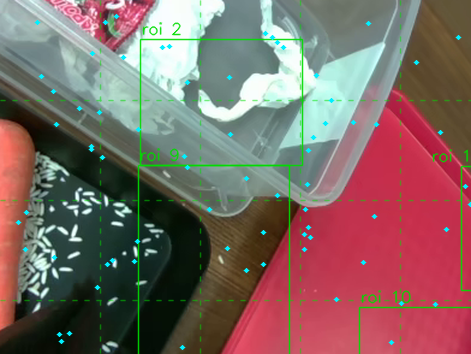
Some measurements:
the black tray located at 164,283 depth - 239 mm
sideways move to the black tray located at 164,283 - left by 76 mm
